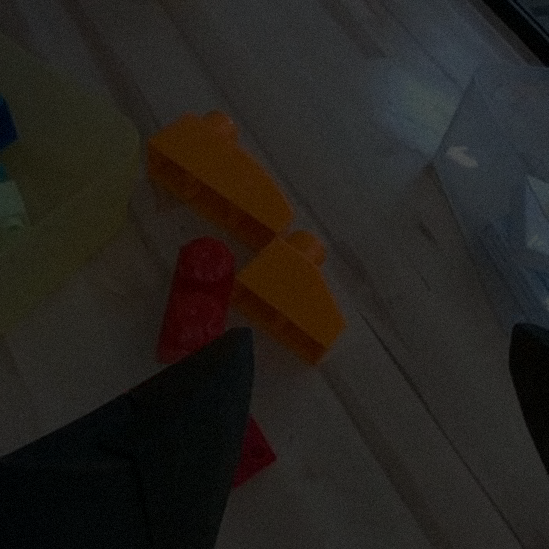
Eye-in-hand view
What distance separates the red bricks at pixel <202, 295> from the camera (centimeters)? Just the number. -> 25.2
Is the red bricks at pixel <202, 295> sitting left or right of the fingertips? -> left
